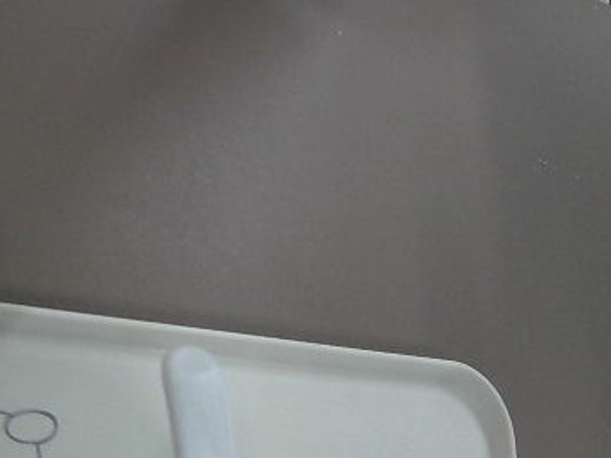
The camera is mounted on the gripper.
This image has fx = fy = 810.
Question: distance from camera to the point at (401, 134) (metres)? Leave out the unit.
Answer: 0.434

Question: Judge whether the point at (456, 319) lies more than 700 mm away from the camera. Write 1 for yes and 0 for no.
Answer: 0

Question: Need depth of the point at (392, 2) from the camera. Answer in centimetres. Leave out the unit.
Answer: 46.0

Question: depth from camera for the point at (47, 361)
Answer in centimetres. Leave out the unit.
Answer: 30.0

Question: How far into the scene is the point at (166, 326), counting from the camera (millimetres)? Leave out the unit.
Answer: 325

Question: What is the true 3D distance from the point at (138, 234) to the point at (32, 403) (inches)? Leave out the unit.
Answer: 3.3

